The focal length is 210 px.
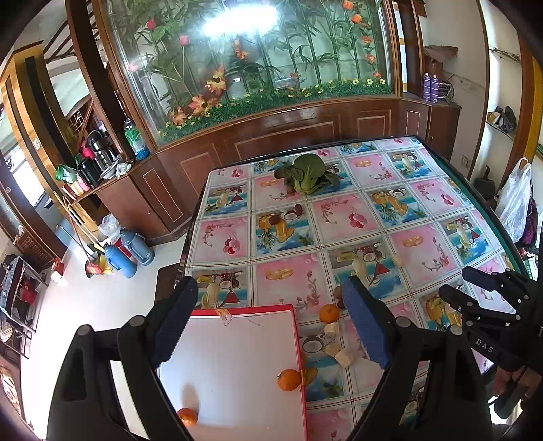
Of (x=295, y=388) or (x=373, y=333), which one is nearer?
(x=373, y=333)

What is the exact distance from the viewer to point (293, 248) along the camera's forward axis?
1.395ft

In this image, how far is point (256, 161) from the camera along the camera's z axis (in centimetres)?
68.7

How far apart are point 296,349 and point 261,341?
59 millimetres

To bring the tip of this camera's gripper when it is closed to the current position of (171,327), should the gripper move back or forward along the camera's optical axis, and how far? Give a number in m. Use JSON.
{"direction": "back", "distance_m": 0.057}

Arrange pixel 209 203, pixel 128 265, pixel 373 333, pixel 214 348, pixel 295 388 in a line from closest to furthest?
pixel 373 333 → pixel 295 388 → pixel 214 348 → pixel 209 203 → pixel 128 265

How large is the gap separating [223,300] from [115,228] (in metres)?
1.611

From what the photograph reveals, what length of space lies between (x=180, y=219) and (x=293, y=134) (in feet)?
3.561

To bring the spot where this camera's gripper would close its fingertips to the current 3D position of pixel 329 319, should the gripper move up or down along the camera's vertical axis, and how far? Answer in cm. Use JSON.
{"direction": "down", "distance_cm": 11.4}

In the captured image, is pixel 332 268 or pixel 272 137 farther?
pixel 272 137

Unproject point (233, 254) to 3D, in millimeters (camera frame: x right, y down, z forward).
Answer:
(-77, 67, 449)

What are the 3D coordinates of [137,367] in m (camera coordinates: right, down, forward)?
(-0.043, 0.047, 0.046)

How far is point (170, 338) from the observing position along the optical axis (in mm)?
71

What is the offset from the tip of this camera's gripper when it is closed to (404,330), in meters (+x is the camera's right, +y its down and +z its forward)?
(0.055, 0.008, -0.068)

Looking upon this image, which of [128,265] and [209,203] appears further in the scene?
[128,265]

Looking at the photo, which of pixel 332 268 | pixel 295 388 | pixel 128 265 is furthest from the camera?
pixel 128 265

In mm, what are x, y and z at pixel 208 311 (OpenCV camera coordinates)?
(-106, 154, 332)

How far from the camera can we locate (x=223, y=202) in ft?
1.891

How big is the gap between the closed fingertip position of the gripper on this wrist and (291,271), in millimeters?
269

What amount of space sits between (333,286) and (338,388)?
18.3 cm

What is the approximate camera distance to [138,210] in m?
1.362

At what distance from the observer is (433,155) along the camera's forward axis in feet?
1.717

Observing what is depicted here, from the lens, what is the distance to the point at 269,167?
0.644m

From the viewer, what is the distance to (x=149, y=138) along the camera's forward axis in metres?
1.159

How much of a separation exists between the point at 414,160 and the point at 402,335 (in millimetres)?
662

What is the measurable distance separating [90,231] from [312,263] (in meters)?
2.122

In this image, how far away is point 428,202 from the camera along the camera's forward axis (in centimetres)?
41.3
